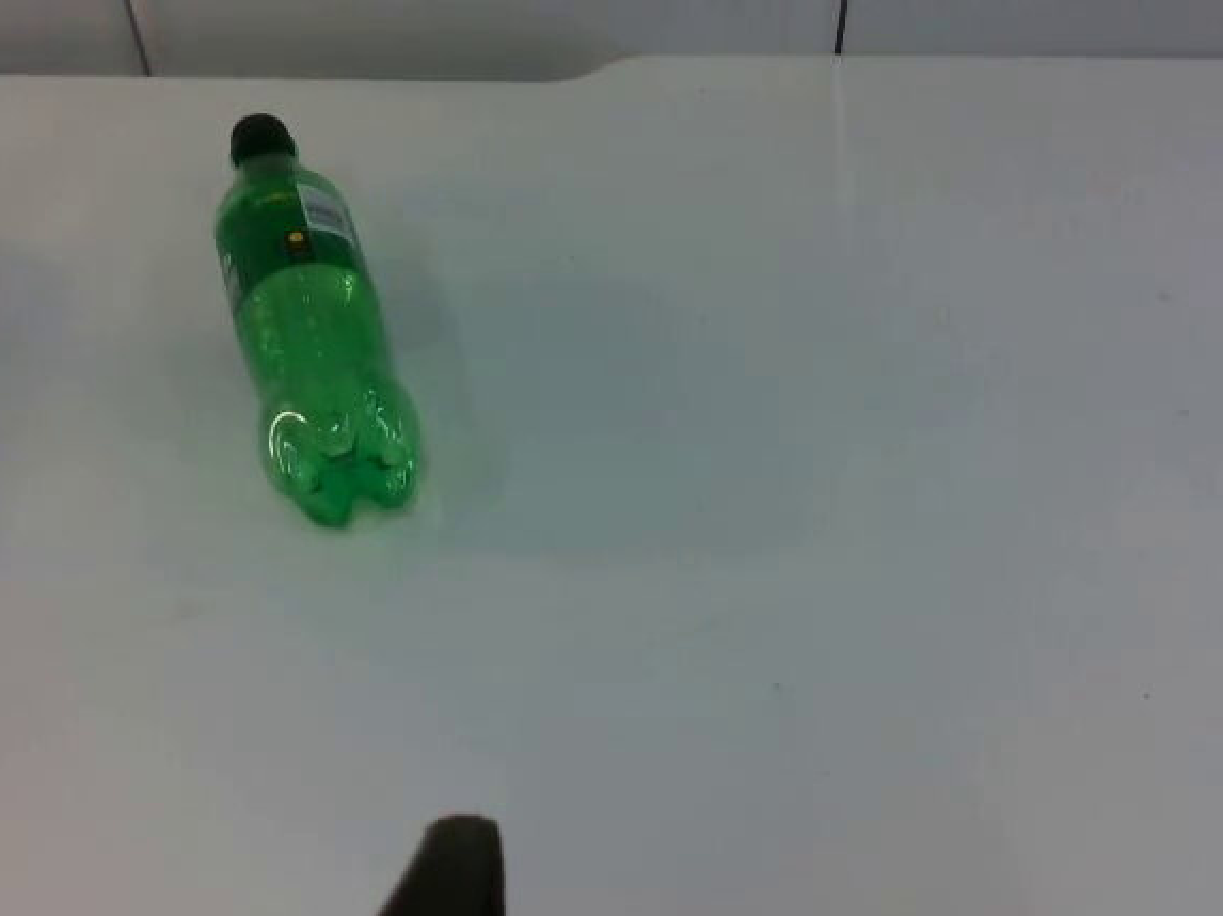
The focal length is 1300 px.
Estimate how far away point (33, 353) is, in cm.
59.0
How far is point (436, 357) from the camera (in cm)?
57.9
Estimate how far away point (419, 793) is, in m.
0.440
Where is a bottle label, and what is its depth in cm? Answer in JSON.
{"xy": [287, 225], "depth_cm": 52.8}
